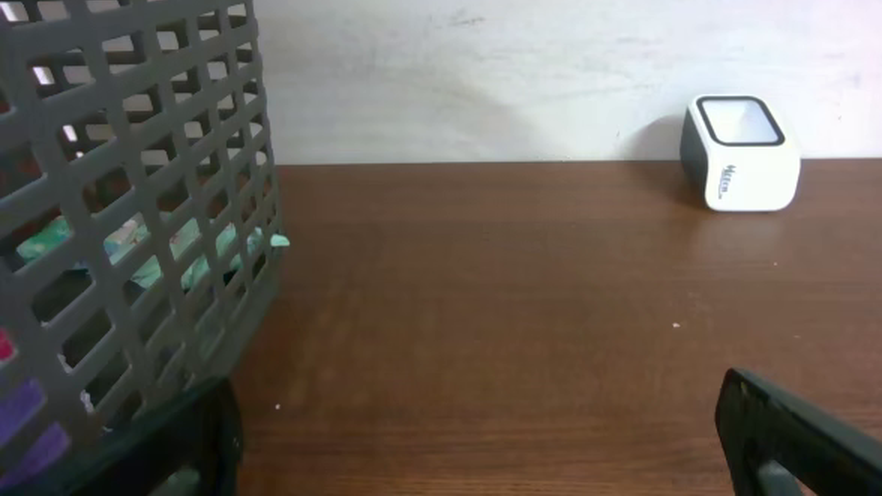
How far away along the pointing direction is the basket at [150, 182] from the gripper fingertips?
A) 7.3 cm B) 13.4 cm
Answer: B)
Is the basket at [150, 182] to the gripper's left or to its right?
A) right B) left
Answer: B)
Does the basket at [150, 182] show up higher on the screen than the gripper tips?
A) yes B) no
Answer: A)
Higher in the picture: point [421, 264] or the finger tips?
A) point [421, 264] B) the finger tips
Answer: A)
